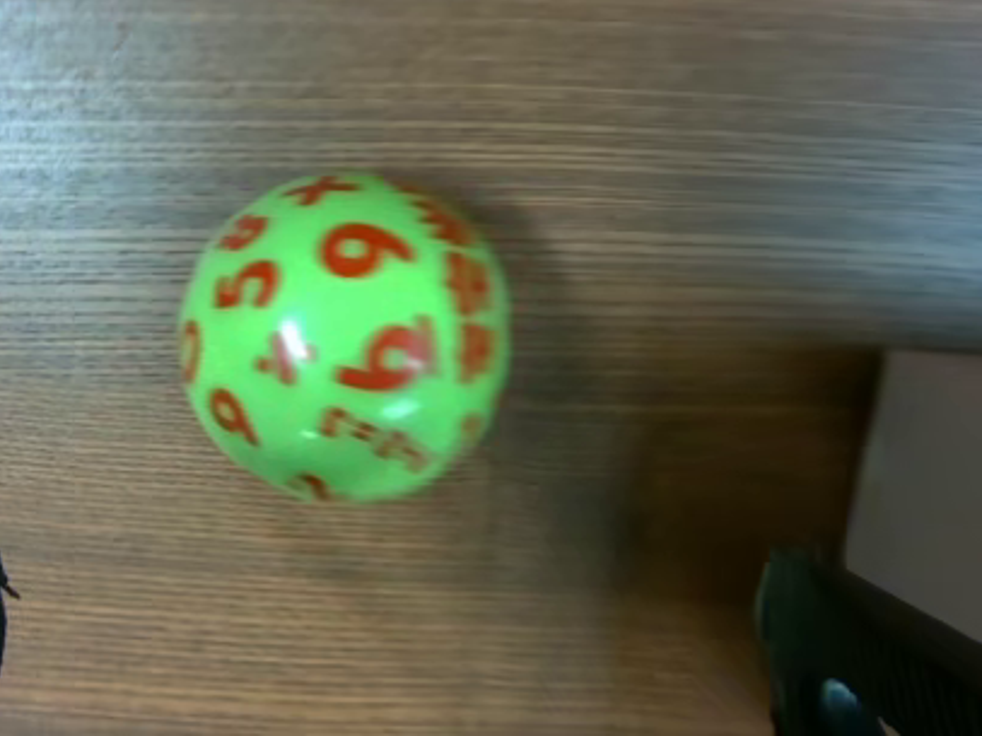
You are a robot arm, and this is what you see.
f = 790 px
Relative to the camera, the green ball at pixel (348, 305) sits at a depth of 13.0 centimeters.
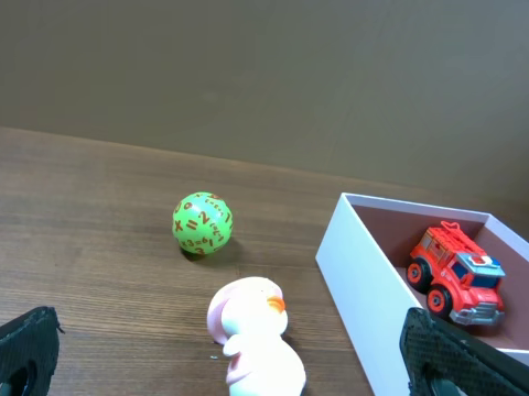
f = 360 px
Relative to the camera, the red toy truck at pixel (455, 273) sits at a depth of 36.2 centimeters.
